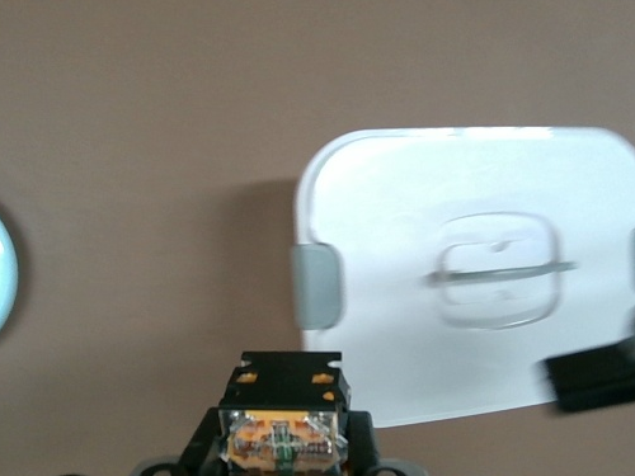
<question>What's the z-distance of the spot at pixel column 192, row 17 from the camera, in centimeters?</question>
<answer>50.7cm</answer>
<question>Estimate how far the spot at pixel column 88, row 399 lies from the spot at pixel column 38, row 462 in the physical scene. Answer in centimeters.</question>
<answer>7.5cm</answer>
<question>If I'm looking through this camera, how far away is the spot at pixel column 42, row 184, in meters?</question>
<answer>0.471m</answer>
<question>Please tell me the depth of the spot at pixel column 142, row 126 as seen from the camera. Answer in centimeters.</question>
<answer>49.4cm</answer>
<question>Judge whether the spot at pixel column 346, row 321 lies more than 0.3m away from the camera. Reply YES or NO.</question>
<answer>YES</answer>
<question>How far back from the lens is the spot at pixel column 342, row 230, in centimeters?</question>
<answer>37.6cm</answer>
